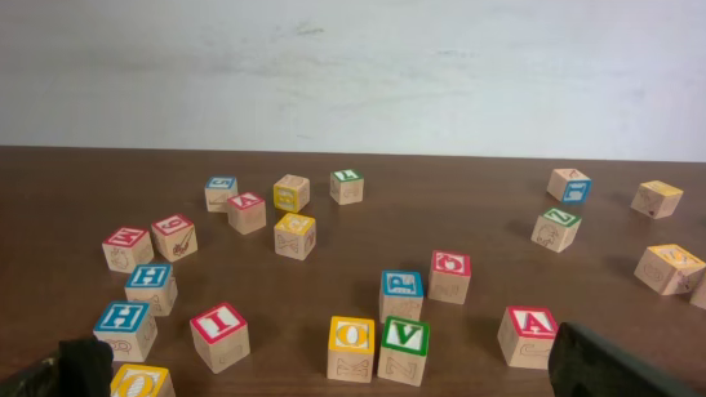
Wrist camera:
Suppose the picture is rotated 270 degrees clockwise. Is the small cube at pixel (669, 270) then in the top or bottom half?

top

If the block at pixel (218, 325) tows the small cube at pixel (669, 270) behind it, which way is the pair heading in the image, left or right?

left

